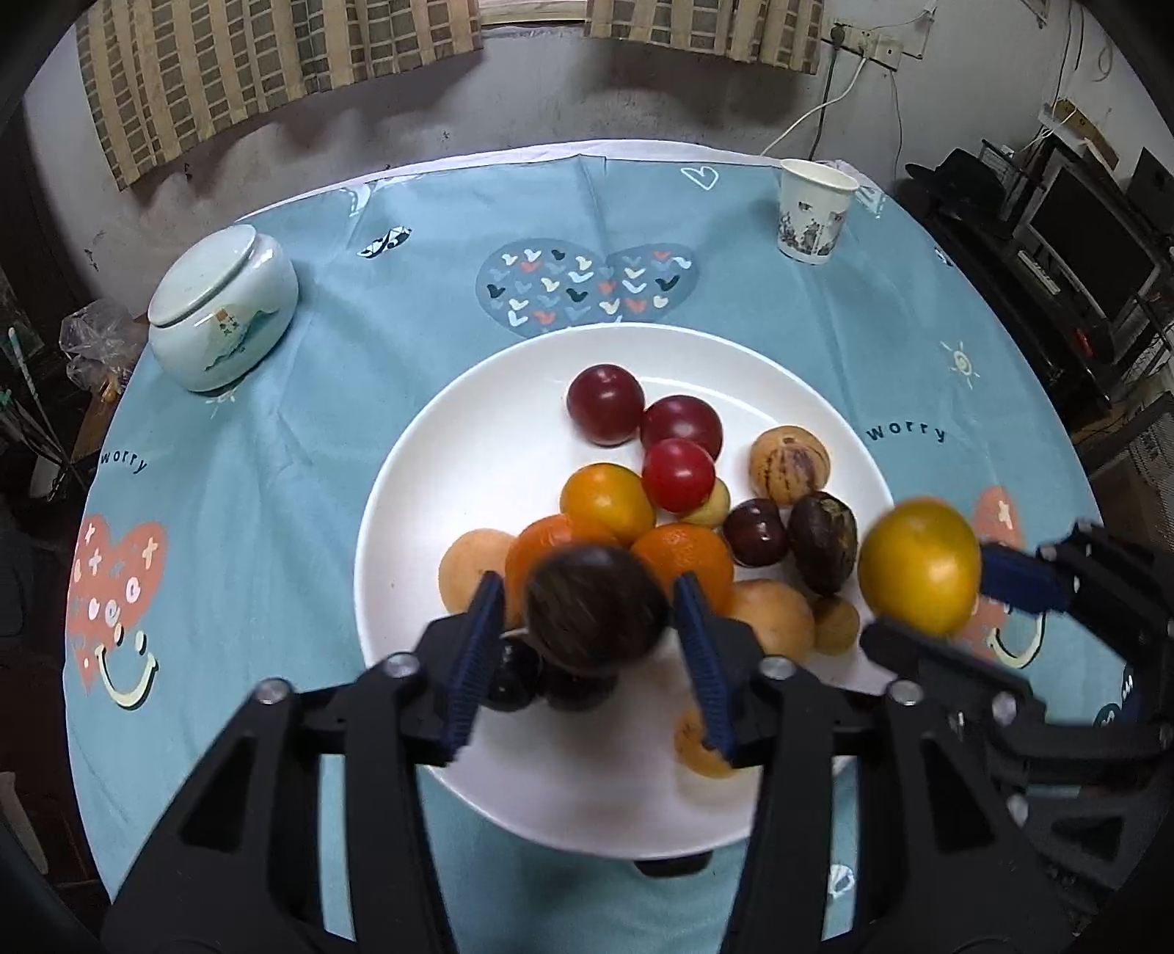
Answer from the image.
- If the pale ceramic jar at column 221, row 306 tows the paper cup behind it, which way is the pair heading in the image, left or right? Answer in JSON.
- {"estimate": "left"}
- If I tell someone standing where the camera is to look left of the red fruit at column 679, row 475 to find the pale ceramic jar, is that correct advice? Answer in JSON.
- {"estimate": "yes"}
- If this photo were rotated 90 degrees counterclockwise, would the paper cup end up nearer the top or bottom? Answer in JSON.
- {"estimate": "top"}
